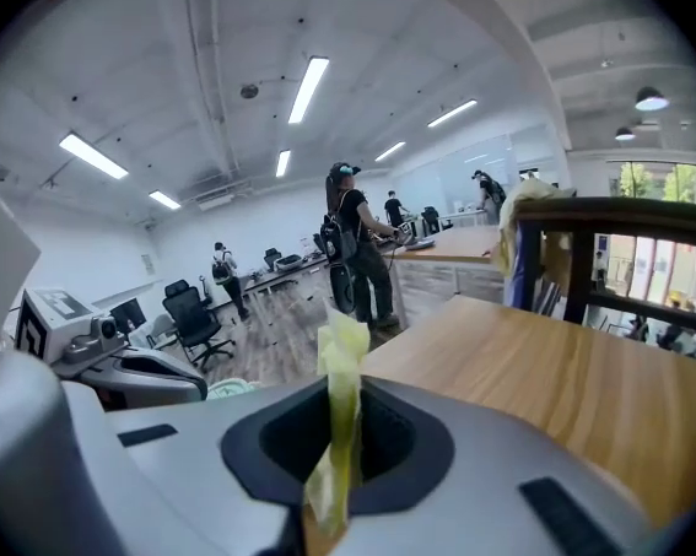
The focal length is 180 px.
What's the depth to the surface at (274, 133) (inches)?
124.8 in
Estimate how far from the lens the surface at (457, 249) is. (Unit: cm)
102.1 cm
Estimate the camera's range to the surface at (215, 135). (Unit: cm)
226.5 cm
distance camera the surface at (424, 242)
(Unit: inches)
52.4 in
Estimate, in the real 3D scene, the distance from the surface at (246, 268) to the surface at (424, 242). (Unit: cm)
469.1 cm
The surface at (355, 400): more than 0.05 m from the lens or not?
yes
